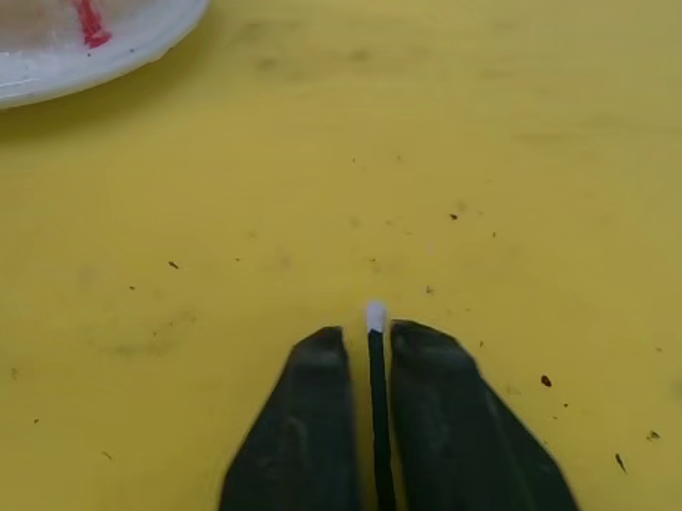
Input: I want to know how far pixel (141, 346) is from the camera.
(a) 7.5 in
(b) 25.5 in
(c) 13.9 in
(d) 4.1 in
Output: d
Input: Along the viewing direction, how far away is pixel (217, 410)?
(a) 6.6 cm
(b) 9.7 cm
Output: b
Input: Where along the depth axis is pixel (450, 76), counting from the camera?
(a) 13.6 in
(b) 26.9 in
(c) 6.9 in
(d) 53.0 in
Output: c
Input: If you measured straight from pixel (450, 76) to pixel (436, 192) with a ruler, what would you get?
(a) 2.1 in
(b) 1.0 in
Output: a
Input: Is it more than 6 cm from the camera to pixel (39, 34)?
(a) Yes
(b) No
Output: a
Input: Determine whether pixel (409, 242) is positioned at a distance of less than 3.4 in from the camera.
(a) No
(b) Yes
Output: a
